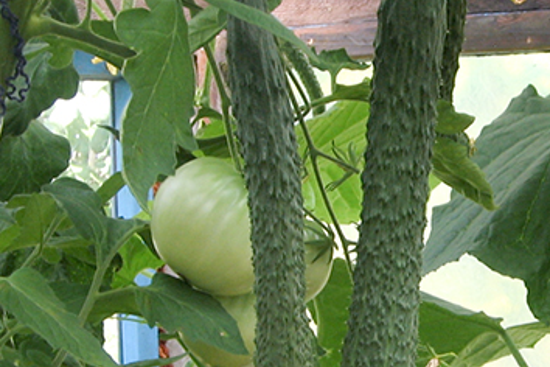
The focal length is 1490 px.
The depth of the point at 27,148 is 113.5 centimetres.
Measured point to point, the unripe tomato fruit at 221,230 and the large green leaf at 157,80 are 15.1 centimetres apart.
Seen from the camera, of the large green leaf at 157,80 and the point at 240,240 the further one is the point at 240,240.
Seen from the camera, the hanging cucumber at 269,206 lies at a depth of 82.7 centimetres.
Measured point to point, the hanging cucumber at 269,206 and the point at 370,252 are 6.5 centimetres apart.
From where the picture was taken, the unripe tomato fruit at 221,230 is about 92.6 centimetres away.
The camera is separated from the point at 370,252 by 84.3 centimetres.
